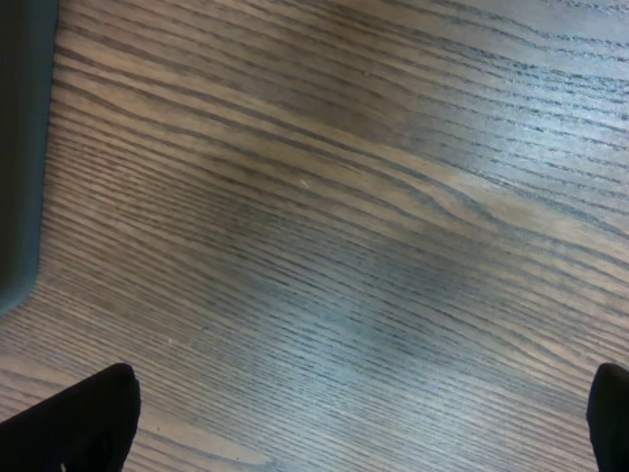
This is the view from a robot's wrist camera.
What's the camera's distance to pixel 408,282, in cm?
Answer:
roughly 16.9cm
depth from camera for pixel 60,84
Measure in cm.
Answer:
roughly 18.3cm
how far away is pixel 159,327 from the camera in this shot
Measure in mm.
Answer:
roughly 205mm
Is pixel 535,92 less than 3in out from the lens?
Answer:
no
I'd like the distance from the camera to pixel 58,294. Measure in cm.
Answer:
roughly 21.3cm
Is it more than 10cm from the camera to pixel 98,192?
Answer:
yes
